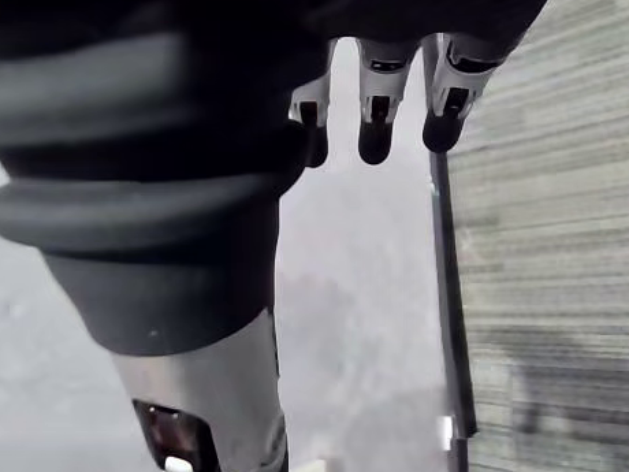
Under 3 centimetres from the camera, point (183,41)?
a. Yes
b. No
b.

